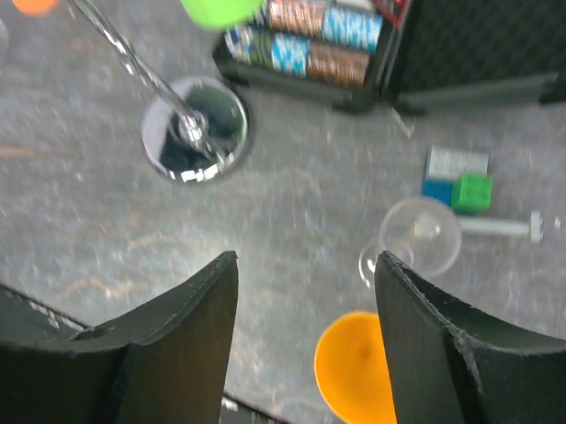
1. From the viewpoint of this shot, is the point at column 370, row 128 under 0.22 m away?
No.
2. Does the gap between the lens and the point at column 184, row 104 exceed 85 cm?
No.
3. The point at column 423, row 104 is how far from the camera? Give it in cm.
41.4
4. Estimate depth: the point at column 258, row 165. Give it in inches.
19.9
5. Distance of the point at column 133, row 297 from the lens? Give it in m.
0.493
